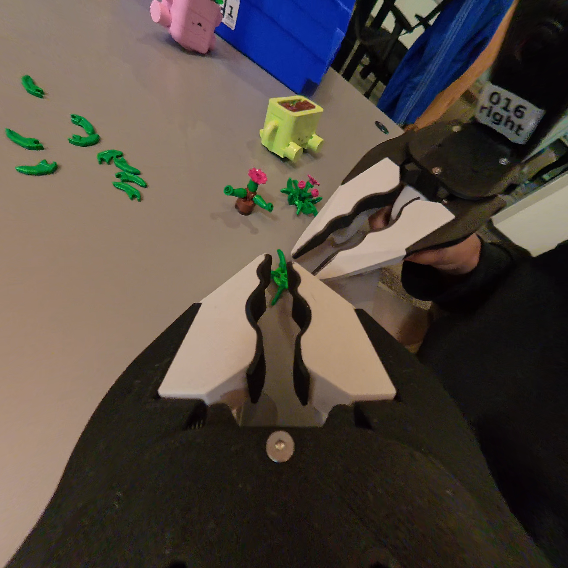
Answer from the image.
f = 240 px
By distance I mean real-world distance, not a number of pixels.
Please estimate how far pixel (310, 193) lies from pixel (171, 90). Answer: About 17.0 cm apart.
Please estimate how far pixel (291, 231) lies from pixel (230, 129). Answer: About 13.2 cm apart.
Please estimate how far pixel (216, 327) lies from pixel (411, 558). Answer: About 7.1 cm apart.
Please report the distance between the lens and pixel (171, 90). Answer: That's 23.6 cm.
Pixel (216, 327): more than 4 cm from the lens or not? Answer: yes
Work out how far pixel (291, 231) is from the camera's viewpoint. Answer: It's about 22.4 cm away.
